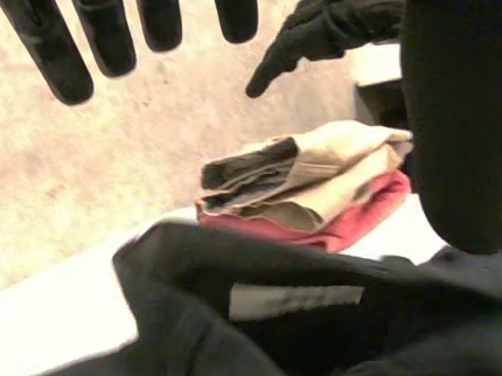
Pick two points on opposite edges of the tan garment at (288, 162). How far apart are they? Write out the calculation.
Actual size ≈ 23.2 cm
Opposite edges: (198, 196), (383, 127)
Apparent size = √((383 - 198)² + (196 - 127)²) = 197 px
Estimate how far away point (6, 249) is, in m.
0.641
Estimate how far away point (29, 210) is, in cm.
67.2
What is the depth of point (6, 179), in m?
0.647
